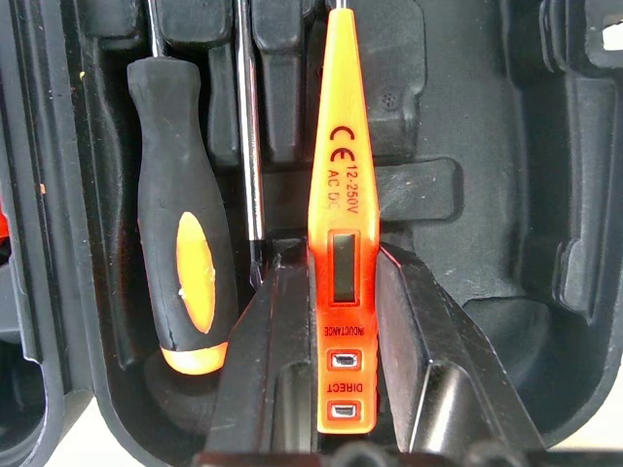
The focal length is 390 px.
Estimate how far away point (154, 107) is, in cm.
9.0
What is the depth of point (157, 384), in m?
0.10
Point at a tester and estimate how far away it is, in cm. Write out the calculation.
Location: (341, 244)
Opposite edges: (309, 219), (379, 219)
Span in the image = 379 - 309 = 70 px
True span ≈ 1.6 cm
Depth = focal length × true span / span in the image = 390 × 1.6 / 70 = 8.9 cm
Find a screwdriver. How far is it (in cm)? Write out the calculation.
Location: (180, 253)
Opposite edges: (138, 193), (215, 181)
Span in the image = √((215 - 138)² + (193 - 181)²) = 78 px
True span ≈ 1.8 cm
Depth = focal length × true span / span in the image = 390 × 1.8 / 78 = 9.0 cm
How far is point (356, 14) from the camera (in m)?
0.09
